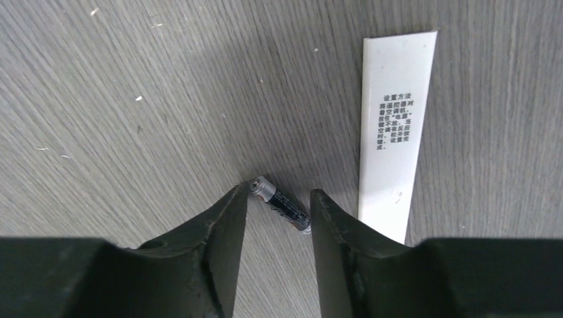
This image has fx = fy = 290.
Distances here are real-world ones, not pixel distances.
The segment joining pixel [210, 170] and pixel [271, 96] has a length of 4.9cm.
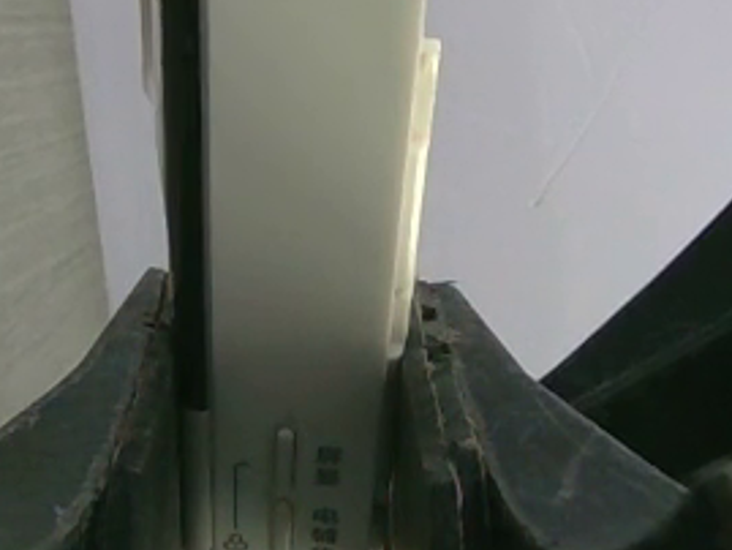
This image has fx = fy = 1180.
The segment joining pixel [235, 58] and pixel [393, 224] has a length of 2.2cm.
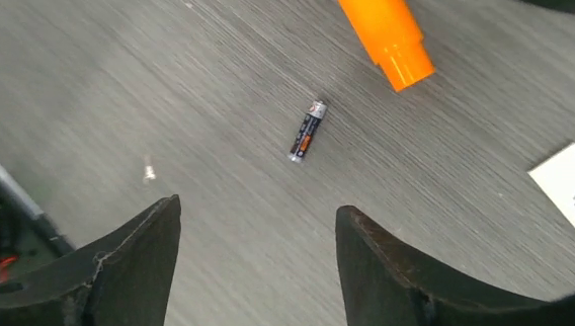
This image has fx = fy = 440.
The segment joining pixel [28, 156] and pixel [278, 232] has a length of 23.2cm.
